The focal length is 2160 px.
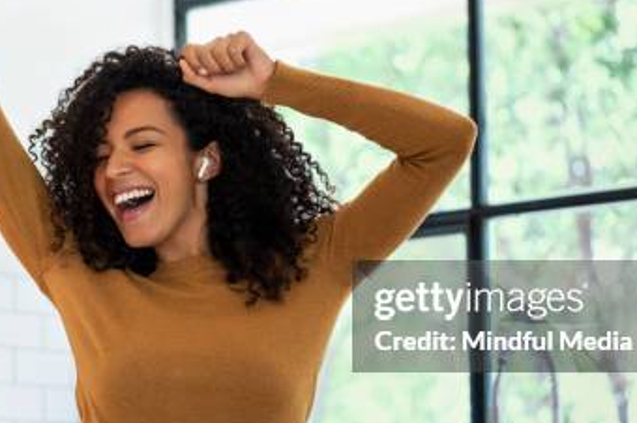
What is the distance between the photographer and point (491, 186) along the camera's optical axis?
5.23 metres

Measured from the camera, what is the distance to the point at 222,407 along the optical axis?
8.34 feet

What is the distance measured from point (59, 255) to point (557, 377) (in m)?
2.47

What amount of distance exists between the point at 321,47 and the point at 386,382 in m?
0.93

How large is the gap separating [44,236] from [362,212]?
41cm

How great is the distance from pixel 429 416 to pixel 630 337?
0.56m

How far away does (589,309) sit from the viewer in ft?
16.7

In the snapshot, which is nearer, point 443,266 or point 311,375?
point 311,375

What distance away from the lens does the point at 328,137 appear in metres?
5.65

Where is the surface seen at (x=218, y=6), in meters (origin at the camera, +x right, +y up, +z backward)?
(-0.27, 0.56, -5.90)

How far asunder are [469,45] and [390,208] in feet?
8.44

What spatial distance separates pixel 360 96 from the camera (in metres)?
2.75

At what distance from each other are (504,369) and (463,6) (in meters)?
0.93

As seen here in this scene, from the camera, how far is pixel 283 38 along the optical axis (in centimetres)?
579

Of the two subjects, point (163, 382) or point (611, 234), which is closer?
point (163, 382)

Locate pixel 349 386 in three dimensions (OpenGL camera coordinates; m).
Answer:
(0.08, -0.44, -5.46)

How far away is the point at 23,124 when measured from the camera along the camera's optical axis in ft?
18.0

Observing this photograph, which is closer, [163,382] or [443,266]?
[163,382]

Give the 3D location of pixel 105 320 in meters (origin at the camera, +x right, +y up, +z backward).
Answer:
(-0.26, -0.13, -2.62)

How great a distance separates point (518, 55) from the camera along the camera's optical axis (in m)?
5.26

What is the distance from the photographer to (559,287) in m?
5.12
